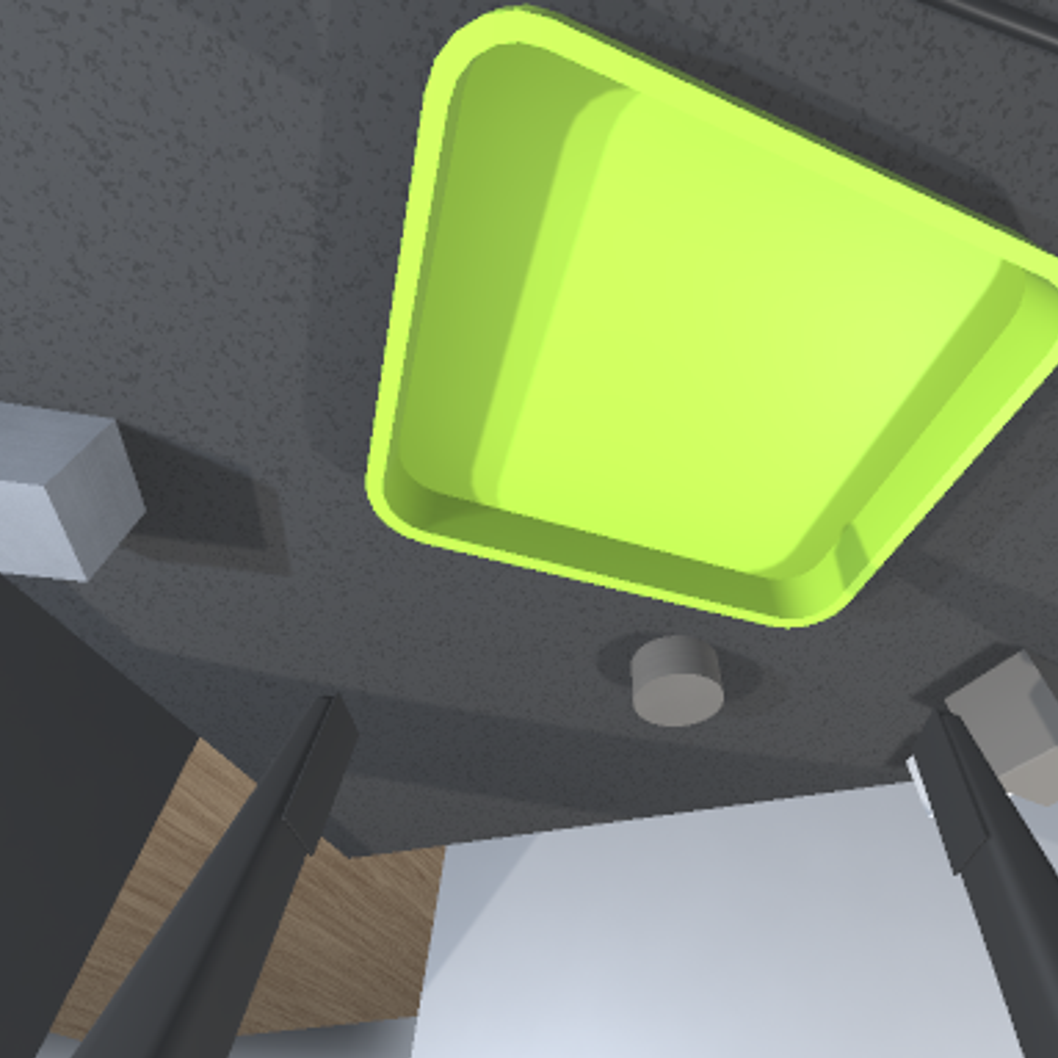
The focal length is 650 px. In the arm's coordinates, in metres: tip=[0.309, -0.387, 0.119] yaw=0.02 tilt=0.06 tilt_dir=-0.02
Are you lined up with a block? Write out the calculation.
Block: pixel (23, 490)
Going straight down, the gripper lands at: (615, 374)
Error right in the picture ≈ -0.188 m
Error up in the picture ≈ -0.019 m
Picture right, in the arm's axes = (cos(yaw), sin(yaw)) = (cos(0.02), sin(0.02)) = (1.000, 0.020)
Picture up, in the arm's axes = (-sin(yaw), cos(yaw)) = (-0.020, 1.000)
Move = error right × picture right + error up × picture up = -0.188 × (1.000, 0.020) + (-0.019) × (-0.020, 1.000) = (-0.188, -0.023) m
Goal = tip + move = (0.309, -0.387) + (-0.188, -0.023) = (0.121, -0.410) m
Length of the move = √((-0.188)² + (-0.023)²) = 0.189 m
Lined up (within 0.02 m)? 0.189 ≥ 0.02, so no
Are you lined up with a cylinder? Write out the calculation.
Cylinder: pixel (675, 680)
Going straight down, the gripper lands at: (615, 374)
Error right in the picture ≈ 0.028 m
Error up in the picture ≈ -0.153 m
Picture right, in the arm's axes = (cos(yaw), sin(yaw)) = (cos(0.02), sin(0.02)) = (1.000, 0.020)
Picture up, in the arm's axes = (-sin(yaw), cos(yaw)) = (-0.020, 1.000)
Move = error right × picture right + error up × picture up = 0.028 × (1.000, 0.020) + (-0.153) × (-0.020, 1.000) = (0.031, -0.152) m
Goal = tip + move = (0.309, -0.387) + (0.031, -0.152) = (0.340, -0.539) m
Length of the move = √(0.031² + (-0.152)²) = 0.155 m
Lined up (within 0.02 m)? 0.155 ≥ 0.02, so no
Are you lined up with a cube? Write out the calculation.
Cube: pixel (1040, 730)
Going straight down, the gripper lands at: (615, 374)
Error right in the picture ≈ 0.210 m
Error up in the picture ≈ -0.175 m
Picture right, in the arm's axes = (cos(yaw), sin(yaw)) = (cos(0.02), sin(0.02)) = (1.000, 0.020)
Picture up, in the arm's axes = (-sin(yaw), cos(yaw)) = (-0.020, 1.000)
Move = error right × picture right + error up × picture up = 0.210 × (1.000, 0.020) + (-0.175) × (-0.020, 1.000) = (0.213, -0.171) m
Goal = tip + move = (0.309, -0.387) + (0.213, -0.171) = (0.522, -0.558) m
Length of the move = √(0.213² + (-0.171)²) = 0.273 m
Lined up (within 0.02 m)? 0.273 ≥ 0.02, so no
